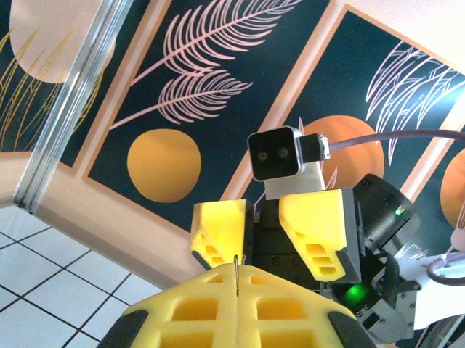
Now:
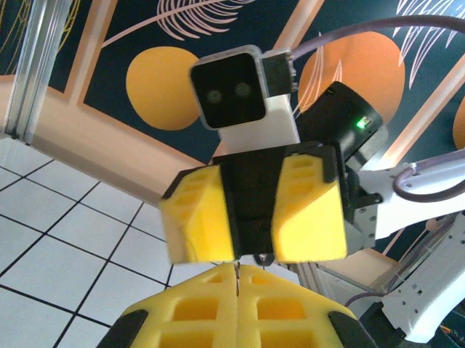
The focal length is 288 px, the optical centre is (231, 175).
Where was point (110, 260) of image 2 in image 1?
[81, 330]
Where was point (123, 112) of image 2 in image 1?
[122, 185]
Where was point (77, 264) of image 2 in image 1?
[45, 332]
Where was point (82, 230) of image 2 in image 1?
[60, 296]
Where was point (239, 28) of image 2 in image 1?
[228, 114]
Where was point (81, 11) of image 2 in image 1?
[96, 101]
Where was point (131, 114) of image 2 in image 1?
[129, 187]
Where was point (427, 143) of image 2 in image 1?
hidden
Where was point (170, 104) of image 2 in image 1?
[165, 178]
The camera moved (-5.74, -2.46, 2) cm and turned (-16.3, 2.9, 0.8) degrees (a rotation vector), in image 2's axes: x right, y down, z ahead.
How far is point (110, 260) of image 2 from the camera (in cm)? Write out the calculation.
In image 1: (81, 330)
Lens distortion: small
Corrected for the turn = (81, 330) rotated by (16.3, -2.9, -0.8) degrees = (80, 241)
Shift in x = 80 - 110 = -30 px
Pixels from centre = 80 - 231 = -151 px
Depth = (focal length * move right - pixels from centre * move ahead) / shift = (288 * (-5.74) - (-151) * 2) / (-30) = (-1653.12 - (-302)) / (-30) = -1351.12 / (-30) = 45.0 cm
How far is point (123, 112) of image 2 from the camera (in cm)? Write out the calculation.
In image 1: (122, 185)
Lens distortion: small
Corrected for the turn = (122, 185) rotated by (16.3, -2.9, -0.8) degrees = (101, 103)
Shift in x = 101 - 123 = -22 px
Pixels from centre = 101 - 231 = -130 px
Depth = (focal length * move right - pixels from centre * move ahead) / shift = (288 * (-5.74) - (-130) * 2) / (-22) = (-1653.12 - (-260)) / (-22) = -1393.12 / (-22) = 63.3 cm
